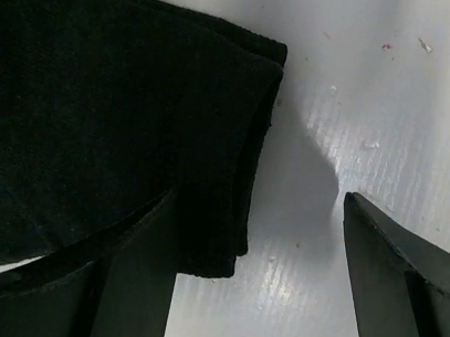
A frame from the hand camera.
Seen from the camera, the plain black fabric sock at [86, 96] lies at a depth of 0.140 m.
Relative to the jaws, the side-to-side position of the plain black fabric sock at [86, 96] is 0.057 m left.
